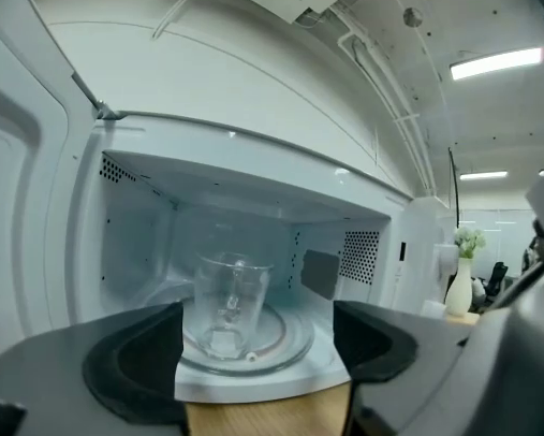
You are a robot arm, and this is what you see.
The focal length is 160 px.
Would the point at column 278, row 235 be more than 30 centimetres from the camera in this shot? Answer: yes
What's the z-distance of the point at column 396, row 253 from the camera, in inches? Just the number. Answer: 6.6
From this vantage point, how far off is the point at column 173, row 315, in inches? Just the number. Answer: 2.4
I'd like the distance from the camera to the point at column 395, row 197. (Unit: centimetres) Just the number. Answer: 17.0
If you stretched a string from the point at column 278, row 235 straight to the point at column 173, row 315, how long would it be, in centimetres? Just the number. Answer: 34.5
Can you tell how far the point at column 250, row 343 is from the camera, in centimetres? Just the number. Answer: 17.6
